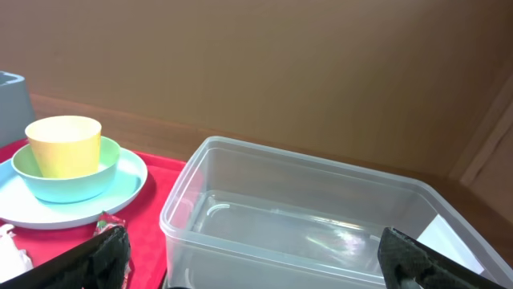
**Question:** Someone sees this photo directly on a screen. Which half, right or left, should they look at to find the part of the plate near [30, 213]? Format: JSON
**Answer:** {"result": "left"}

**Question:** Ignoring the half of the frame that the cup near [62, 136] is missing from, which half remains to look at, left or right? Format: JSON
**Answer:** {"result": "left"}

